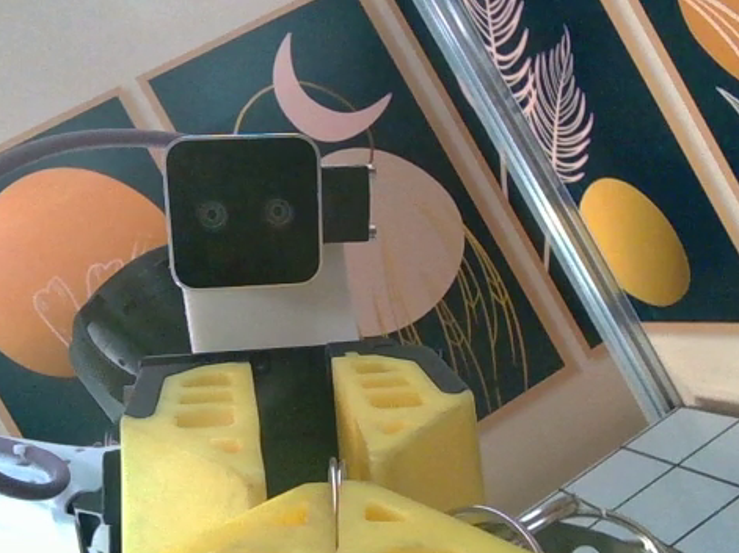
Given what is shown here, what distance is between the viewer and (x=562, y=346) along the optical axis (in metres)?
0.879

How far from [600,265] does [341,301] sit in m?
0.754

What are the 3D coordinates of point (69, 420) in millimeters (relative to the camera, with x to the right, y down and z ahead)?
(-371, 179, 736)

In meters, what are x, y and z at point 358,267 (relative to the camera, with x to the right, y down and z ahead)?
(-0.016, -0.012, 0.829)

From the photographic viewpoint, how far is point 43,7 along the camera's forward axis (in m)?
0.752

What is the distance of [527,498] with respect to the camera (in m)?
0.856

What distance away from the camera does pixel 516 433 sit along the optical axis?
0.860m

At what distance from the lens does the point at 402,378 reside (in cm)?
14.0

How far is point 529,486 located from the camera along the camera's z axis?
85.8 centimetres

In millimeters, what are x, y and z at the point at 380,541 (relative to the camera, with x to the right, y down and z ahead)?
(1, 31, 71)

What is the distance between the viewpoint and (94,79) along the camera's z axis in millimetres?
764

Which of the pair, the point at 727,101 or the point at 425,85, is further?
the point at 425,85

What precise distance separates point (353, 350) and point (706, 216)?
61.9 centimetres

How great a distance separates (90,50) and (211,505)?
81.3 cm

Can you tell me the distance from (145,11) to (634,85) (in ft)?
1.947

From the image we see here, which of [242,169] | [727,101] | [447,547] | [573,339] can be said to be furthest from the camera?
[573,339]

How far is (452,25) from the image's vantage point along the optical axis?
0.854 m

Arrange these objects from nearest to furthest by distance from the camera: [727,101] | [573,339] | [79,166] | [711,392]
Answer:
1. [727,101]
2. [79,166]
3. [711,392]
4. [573,339]

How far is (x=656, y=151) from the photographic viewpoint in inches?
26.84

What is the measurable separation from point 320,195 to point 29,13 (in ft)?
2.518

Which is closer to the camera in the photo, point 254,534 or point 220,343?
point 254,534

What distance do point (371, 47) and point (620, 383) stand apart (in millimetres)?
581

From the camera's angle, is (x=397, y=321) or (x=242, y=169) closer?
(x=242, y=169)
